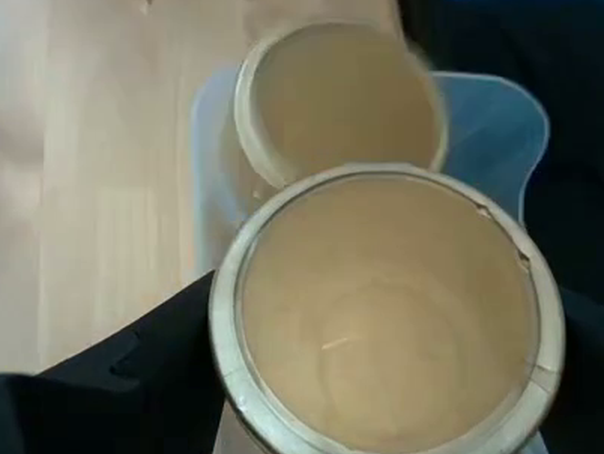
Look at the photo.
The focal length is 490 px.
> The lid at column 221, row 326, relative to the gripper: left side or right side?
(1) left
(2) right
(1)
> Guess how far the lid at column 221, row 326 is from the lens.
(1) 39 mm
(2) 75 mm
(2)
> Which side of the fingers is the tan-lidded jar at column 383, row 323 on, and how far over? A rough figure will do.
right by 2 mm
> the depth at the tan-lidded jar at column 383, row 323?
(1) 148 mm
(2) 83 mm
(2)
